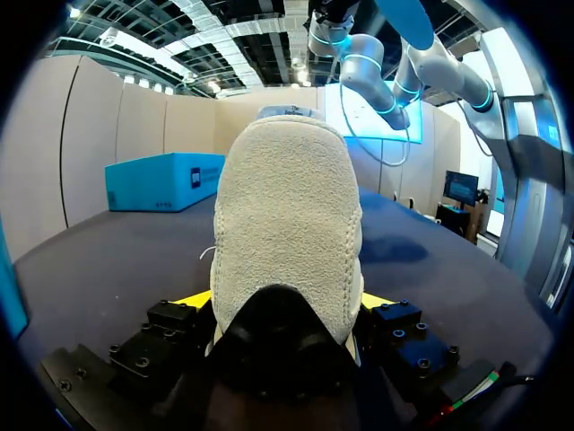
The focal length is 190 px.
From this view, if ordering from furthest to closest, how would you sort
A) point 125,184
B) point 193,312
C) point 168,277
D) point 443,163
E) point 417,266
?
point 443,163 > point 125,184 > point 417,266 > point 168,277 > point 193,312

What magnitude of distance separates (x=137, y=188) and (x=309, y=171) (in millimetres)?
497

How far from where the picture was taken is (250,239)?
77mm

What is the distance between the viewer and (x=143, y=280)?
15.1 cm

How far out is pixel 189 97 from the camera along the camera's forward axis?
1.953m

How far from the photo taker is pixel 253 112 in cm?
224.7

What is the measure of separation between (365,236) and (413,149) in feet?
7.472

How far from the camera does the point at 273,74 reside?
4.858 meters

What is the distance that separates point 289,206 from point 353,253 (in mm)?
35

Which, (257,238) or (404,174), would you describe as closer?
(257,238)

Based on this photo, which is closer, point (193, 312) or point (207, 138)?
point (193, 312)

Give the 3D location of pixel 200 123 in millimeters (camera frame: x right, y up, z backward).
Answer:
(-1183, 1351, -2214)

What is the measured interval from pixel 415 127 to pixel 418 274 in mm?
1822

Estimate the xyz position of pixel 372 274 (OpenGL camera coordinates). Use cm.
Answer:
(9.6, -5.9, -18.7)

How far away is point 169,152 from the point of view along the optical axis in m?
2.022

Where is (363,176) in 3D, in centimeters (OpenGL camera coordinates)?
(94.3, 52.6, -210.2)

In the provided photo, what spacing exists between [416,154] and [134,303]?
260.0 centimetres

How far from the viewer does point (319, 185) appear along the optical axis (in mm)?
80

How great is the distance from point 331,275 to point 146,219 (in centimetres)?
42.6

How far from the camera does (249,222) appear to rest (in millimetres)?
79

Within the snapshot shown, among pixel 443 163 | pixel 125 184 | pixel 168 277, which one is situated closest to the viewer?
pixel 168 277

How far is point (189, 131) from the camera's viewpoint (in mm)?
2137

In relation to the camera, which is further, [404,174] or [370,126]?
[404,174]
